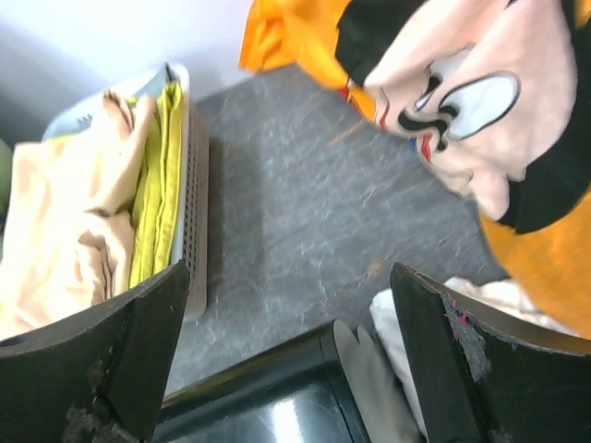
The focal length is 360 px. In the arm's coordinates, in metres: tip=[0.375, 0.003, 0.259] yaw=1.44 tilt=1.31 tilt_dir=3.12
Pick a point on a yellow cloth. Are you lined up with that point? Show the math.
Yellow cloth: at (154, 209)
Spot straight below the gripper: (380, 330)
Gap right in the picture ≈ -0.197 m
Gap up in the picture ≈ 0.118 m
Picture right, in the arm's axes = (cos(yaw), sin(yaw)) = (cos(1.44), sin(1.44)) = (0.130, 0.991)
Picture up, in the arm's axes = (-sin(yaw), cos(yaw)) = (-0.991, 0.130)
Move = gap right × picture right + gap up × picture up = -0.197 × (0.130, 0.991) + 0.118 × (-0.991, 0.130) = (-0.143, -0.180) m
Goal = tip + move = (0.375, 0.003) + (-0.143, -0.180) = (0.232, -0.177) m
Distance to move = √((-0.143)² + (-0.180)²) = 0.230 m
Lined up (within 0.02 m)? 0.230 ≥ 0.02, so no
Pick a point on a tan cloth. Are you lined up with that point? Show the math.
Tan cloth: at (66, 235)
Spot straight below the gripper: (380, 330)
Gap right in the picture ≈ -0.319 m
Gap up in the picture ≈ 0.109 m
Picture right, in the arm's axes = (cos(yaw), sin(yaw)) = (cos(1.44), sin(1.44)) = (0.130, 0.991)
Picture up, in the arm's axes = (-sin(yaw), cos(yaw)) = (-0.991, 0.130)
Move = gap right × picture right + gap up × picture up = -0.319 × (0.130, 0.991) + 0.109 × (-0.991, 0.130) = (-0.149, -0.302) m
Goal = tip + move = (0.375, 0.003) + (-0.149, -0.302) = (0.226, -0.299) m
Distance to move = √((-0.149)² + (-0.302)²) = 0.337 m
Lined up (within 0.02 m)? 0.337 ≥ 0.02, so no
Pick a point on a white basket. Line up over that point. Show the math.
White basket: at (191, 240)
Spot straight below the gripper: (380, 330)
Gap right in the picture ≈ -0.199 m
Gap up in the picture ≈ 0.108 m
Picture right, in the arm's axes = (cos(yaw), sin(yaw)) = (cos(1.44), sin(1.44)) = (0.130, 0.991)
Picture up, in the arm's axes = (-sin(yaw), cos(yaw)) = (-0.991, 0.130)
Move = gap right × picture right + gap up × picture up = -0.199 × (0.130, 0.991) + 0.108 × (-0.991, 0.130) = (-0.133, -0.183) m
Goal = tip + move = (0.375, 0.003) + (-0.133, -0.183) = (0.242, -0.180) m
Distance to move = √((-0.133)² + (-0.183)²) = 0.226 m
Lined up before the move (within 0.02 m)? 0.226 ≥ 0.02, so no
